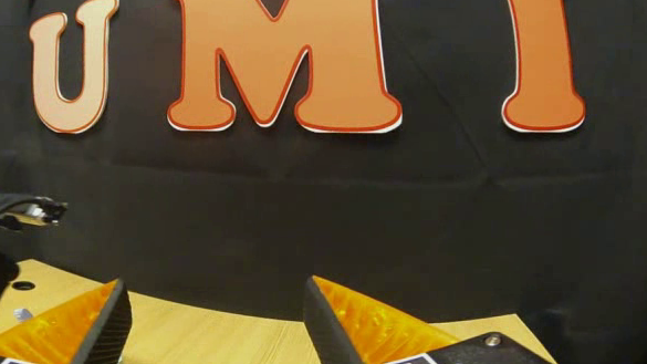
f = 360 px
The spot at pixel (510, 60) sits 415 mm from the camera.
The depth of the spot at pixel (373, 357) is 96 mm.
The z-distance from the camera to the spot at pixel (4, 89) is 548 mm.
The camera is separated from the spot at pixel (321, 13) by 438 mm.
Looking through the camera, the spot at pixel (228, 75) is about 480 mm away.
